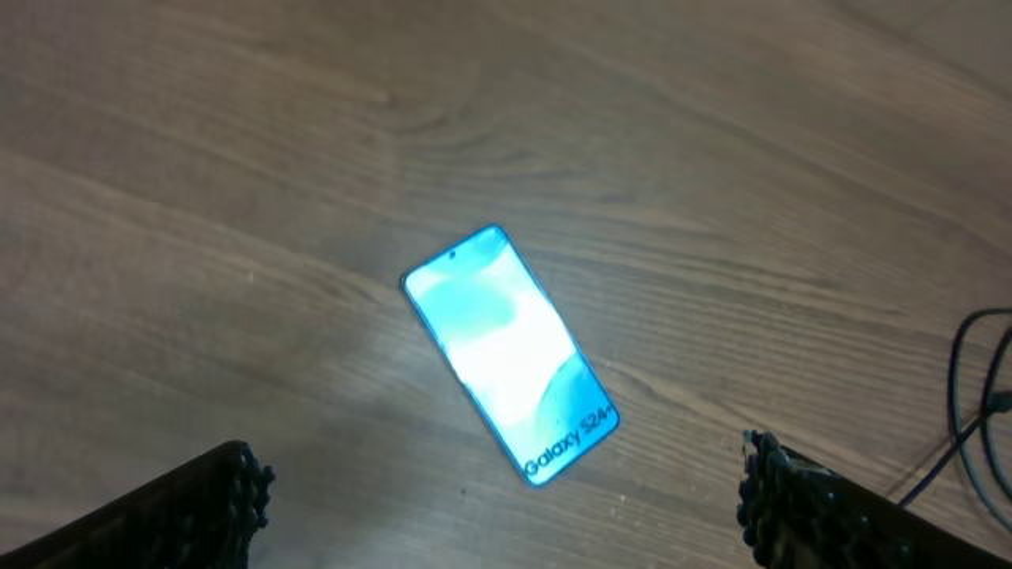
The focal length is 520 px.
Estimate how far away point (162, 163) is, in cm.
30.1
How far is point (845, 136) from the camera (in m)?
0.44
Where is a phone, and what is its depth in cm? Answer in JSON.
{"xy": [517, 362], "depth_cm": 32.7}
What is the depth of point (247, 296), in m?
0.30
